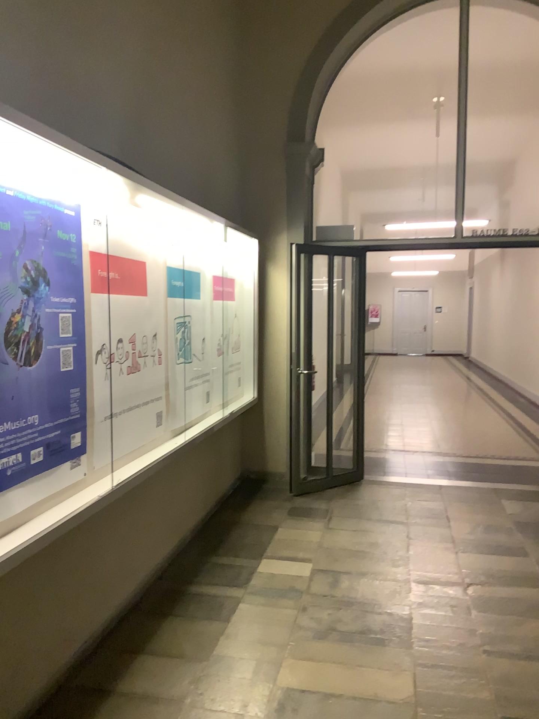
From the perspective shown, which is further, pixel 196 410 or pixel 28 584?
pixel 196 410

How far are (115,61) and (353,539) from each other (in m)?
3.16

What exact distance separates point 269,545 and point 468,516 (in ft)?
5.02

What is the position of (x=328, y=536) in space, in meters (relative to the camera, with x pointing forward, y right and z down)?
(4.04, 0.41, 1.25)

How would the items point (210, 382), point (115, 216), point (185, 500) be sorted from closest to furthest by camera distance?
point (115, 216) → point (185, 500) → point (210, 382)

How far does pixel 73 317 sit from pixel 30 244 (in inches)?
15.4

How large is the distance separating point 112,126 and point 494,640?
3.03 meters

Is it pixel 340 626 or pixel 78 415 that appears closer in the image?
pixel 78 415

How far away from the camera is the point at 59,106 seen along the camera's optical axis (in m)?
2.39

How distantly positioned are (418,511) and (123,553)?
237cm

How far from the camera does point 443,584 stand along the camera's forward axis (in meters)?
3.35

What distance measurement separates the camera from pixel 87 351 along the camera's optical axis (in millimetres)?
2566

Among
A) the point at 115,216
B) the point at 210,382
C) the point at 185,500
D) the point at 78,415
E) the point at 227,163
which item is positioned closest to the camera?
the point at 78,415

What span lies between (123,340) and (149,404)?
1.61 ft

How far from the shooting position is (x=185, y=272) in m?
3.70

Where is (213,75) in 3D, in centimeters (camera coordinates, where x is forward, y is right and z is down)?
(426, -39, -197)

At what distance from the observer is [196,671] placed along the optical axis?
257 cm

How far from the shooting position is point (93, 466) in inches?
104

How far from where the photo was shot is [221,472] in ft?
15.3

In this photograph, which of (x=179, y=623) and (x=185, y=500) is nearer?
(x=179, y=623)

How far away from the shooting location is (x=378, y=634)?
285cm

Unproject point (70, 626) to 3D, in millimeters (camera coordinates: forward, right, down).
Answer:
(2557, -850, 1178)

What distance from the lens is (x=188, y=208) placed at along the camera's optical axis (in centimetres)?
353
